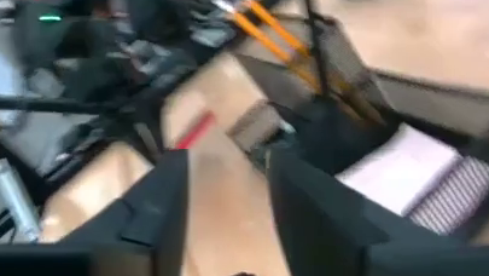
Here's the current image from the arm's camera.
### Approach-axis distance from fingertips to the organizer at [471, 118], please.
10.8 centimetres

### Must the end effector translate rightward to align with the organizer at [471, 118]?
yes

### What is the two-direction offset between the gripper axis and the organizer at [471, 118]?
15.1 centimetres right, 3.3 centimetres down

